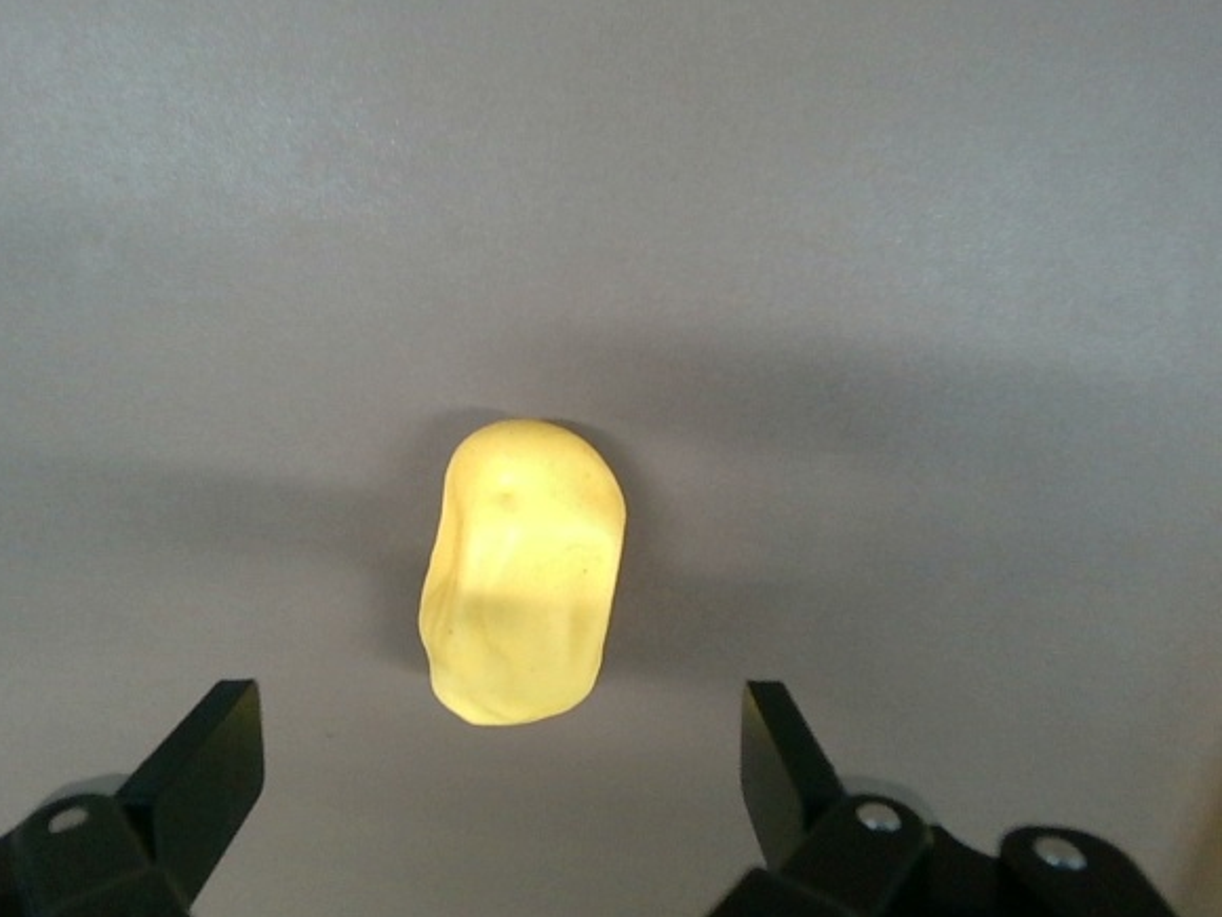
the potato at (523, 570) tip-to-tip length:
0.09 meters
